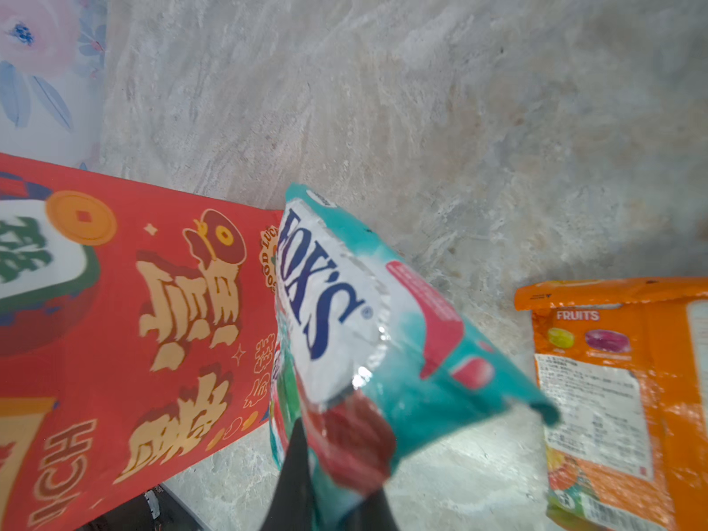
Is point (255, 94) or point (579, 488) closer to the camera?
point (579, 488)

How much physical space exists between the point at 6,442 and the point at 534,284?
28.0cm

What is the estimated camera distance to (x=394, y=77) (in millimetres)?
257

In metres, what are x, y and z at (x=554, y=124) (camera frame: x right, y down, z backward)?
(0.133, -0.088, -0.213)

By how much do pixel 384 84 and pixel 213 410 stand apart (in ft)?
0.91

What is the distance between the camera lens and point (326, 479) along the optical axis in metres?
0.07

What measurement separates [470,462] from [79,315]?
0.27 metres

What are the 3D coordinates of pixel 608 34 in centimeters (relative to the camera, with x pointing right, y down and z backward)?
(15.6, -13.4, -20.1)

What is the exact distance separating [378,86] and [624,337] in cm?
23.9

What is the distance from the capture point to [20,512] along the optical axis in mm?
105

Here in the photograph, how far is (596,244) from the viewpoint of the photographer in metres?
0.21

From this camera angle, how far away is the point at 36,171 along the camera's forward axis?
119 mm

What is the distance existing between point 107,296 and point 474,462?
266 mm

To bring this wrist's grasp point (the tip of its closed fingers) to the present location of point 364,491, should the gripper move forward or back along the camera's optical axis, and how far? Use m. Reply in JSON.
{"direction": "back", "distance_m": 0.030}

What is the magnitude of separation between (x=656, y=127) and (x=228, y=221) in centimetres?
27.3

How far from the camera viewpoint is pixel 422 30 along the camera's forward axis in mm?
246

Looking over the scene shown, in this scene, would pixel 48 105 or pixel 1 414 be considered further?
pixel 48 105

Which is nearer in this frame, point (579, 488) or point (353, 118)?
point (579, 488)

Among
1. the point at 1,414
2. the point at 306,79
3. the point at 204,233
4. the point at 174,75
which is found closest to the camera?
the point at 1,414

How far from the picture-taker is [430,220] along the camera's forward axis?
24.8 cm

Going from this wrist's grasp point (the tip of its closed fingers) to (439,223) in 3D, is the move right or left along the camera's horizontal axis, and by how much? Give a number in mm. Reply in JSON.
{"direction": "right", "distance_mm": 77}

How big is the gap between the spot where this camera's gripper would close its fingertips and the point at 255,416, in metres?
0.20

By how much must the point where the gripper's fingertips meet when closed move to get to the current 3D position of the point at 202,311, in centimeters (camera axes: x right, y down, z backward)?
(-8.1, -2.4, -7.7)

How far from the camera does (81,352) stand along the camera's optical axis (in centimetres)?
11.5

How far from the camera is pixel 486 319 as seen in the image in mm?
233

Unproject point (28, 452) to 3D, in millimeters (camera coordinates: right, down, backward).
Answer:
(-125, 67, -102)

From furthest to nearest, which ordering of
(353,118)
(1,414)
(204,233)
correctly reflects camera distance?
(353,118) > (204,233) > (1,414)
